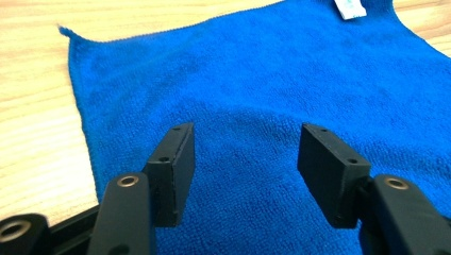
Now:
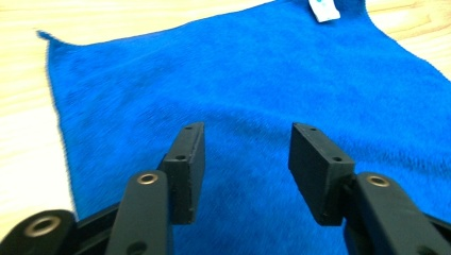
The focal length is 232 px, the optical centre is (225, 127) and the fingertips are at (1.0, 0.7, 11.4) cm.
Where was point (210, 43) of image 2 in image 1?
[233, 41]
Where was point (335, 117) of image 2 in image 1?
[365, 121]
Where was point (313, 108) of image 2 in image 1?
[342, 111]
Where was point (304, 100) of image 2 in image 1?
[333, 102]
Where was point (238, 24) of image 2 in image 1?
[261, 22]
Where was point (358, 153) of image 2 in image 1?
[393, 160]
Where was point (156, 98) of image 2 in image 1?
[182, 98]
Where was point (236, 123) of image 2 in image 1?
[266, 127]
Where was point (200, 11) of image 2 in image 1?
[221, 6]
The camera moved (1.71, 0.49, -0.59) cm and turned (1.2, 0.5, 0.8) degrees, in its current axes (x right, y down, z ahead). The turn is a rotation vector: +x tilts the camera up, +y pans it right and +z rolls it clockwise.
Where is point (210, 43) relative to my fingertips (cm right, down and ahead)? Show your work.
Match in image 1: (233, 41)
Lens distortion: small
With the camera's turn undone = (233, 41) rotated by (-1.2, -0.5, -0.8) degrees = (230, 46)
Disparity in x = 230 - 210 = 20 px
Pixels from centre = 230 - 225 = 5 px
Depth = (focal length * move right - pixels from centre * move ahead) / disparity = (232 * 1.71 - 5 * (-0.59)) / 20 = (396.72 - (-2.95)) / 20 = 399.67 / 20 = 20.0 cm
Right of the camera: about -1.4 cm
Down from the camera: about -7.4 cm
Offset = (right, down, depth) - fingertips = (-1.4, -7.4, 20.0) - (1.0, 0.7, 11.4) = (-2.4, -8.1, 8.6) cm
Between the fingers? no
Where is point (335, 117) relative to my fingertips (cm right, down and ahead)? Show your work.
Match in image 1: (365, 121)
Lens distortion: small
With the camera's turn undone = (365, 121) rotated by (-1.2, -0.5, -0.8) degrees = (362, 124)
Disparity in x = 362 - 335 = 27 px
Pixels from centre = 362 - 225 = 137 px
Depth = (focal length * move right - pixels from centre * move ahead) / disparity = (232 * 1.71 - 137 * (-0.59)) / 27 = (396.72 - (-80.83)) / 27 = 477.55 / 27 = 17.7 cm
Right of the camera = (x - centre x) * depth / focal length = (335 - 225) * 17.7 / 232 = 8.4 cm
Down from the camera = (y - centre y) * depth / focal length = (117 - 127) * 17.7 / 232 = -0.8 cm
Offset = (right, down, depth) - fingertips = (8.4, -0.8, 17.7) - (1.0, 0.7, 11.4) = (7.4, -1.5, 6.3) cm
Between the fingers? no
